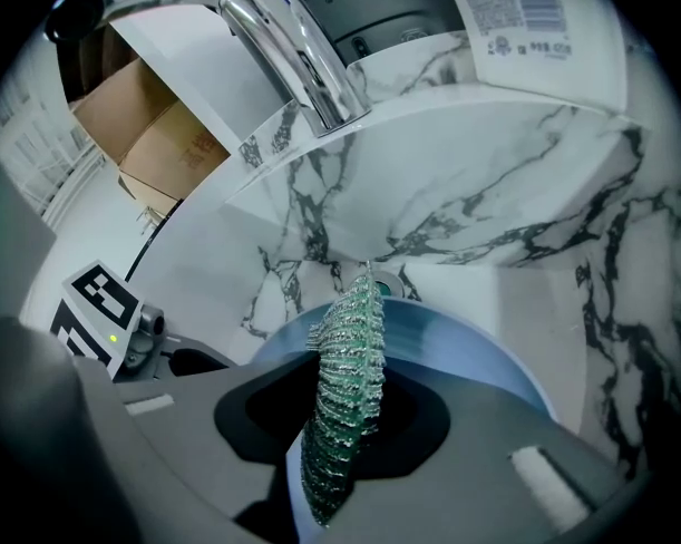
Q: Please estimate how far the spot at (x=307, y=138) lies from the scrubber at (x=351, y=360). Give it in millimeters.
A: 187 millimeters.
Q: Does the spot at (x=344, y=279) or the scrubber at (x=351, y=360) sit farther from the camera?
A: The spot at (x=344, y=279).
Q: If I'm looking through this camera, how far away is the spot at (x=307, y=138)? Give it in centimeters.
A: 13.6 centimeters.
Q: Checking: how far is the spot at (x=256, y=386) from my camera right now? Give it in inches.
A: 2.4 inches.
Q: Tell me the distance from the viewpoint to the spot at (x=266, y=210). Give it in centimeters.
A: 16.5 centimeters.
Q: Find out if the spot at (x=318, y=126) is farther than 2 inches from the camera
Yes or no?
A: Yes.
